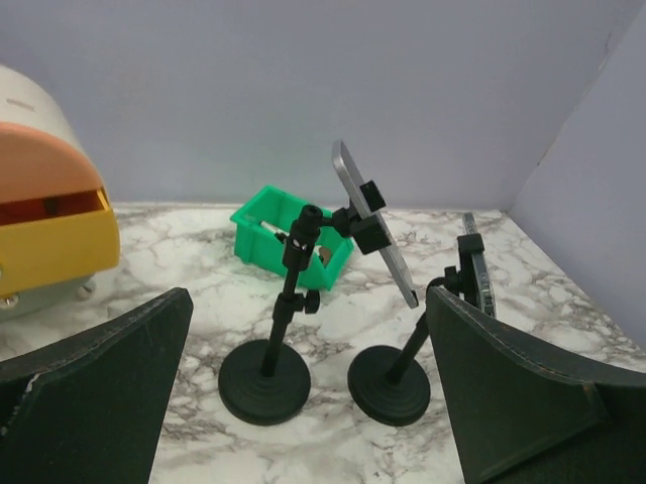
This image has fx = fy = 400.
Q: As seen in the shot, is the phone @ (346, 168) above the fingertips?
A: yes
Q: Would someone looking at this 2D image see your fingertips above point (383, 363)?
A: yes
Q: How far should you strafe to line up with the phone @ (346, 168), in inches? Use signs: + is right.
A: +0.8
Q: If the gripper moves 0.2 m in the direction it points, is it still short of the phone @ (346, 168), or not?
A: no
